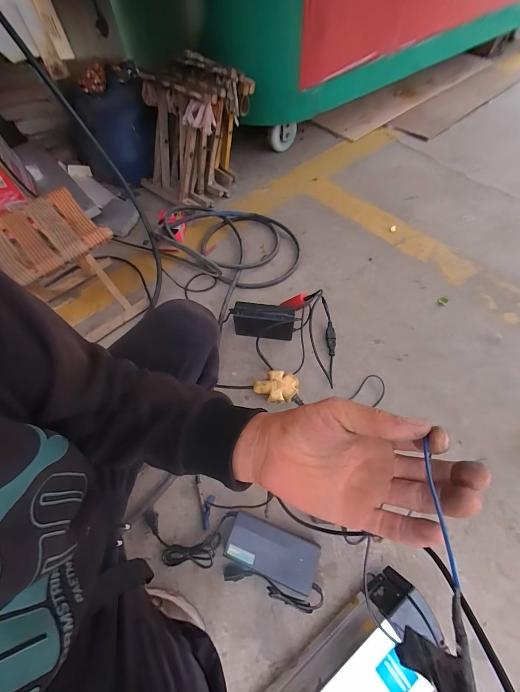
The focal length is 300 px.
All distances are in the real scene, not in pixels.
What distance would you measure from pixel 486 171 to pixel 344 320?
1038 mm

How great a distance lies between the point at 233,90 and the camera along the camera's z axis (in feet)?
3.137

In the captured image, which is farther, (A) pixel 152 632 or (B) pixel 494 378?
(B) pixel 494 378

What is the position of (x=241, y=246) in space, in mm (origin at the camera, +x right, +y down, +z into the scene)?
(-64, -345, 1050)

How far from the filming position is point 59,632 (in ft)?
0.819

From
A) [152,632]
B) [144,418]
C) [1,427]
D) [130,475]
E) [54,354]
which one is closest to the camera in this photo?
[1,427]

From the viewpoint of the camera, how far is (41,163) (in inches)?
45.88

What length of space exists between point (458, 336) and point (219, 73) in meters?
1.091

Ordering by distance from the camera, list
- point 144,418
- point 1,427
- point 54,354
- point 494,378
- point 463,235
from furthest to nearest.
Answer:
point 463,235 → point 494,378 → point 144,418 → point 54,354 → point 1,427

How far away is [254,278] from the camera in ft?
3.292

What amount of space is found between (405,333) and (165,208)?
3.214 feet

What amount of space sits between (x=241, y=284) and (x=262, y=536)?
0.695 metres

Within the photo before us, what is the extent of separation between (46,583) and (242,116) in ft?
4.514

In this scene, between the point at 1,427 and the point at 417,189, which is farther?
the point at 417,189

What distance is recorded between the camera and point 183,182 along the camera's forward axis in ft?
3.802

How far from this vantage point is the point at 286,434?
9.19 inches

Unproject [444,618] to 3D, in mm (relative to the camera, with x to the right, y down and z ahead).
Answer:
(354, 524, 582)

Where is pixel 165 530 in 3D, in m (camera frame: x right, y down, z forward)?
(-0.205, 0.402, 0.658)

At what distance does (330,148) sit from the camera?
1.384 meters

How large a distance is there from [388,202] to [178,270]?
84.2 cm

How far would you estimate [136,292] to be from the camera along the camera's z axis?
0.969 metres

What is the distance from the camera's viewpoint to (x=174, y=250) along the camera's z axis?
104.7 centimetres

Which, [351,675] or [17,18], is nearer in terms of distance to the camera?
[351,675]
